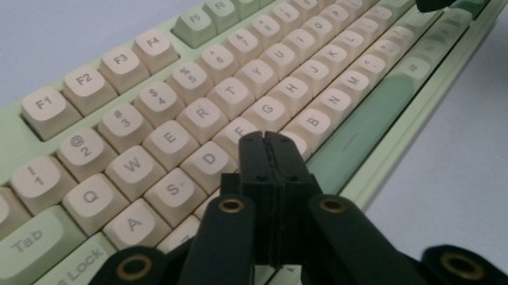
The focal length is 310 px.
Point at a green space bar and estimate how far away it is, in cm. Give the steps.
Pixel: (340, 155)
Endpoints: (347, 119), (376, 143)
Apparent span = √((376 − 347)² + (143 − 119)²) = 38 px
True span ≈ 1.7 cm
Depth = focal length × true span ÷ apparent span = 310 × 1.7 ÷ 38 = 13.9 cm
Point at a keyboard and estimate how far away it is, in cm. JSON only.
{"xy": [305, 56], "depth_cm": 16.9}
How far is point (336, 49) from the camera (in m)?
0.17
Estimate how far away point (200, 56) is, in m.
0.15
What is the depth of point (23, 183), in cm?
10.9
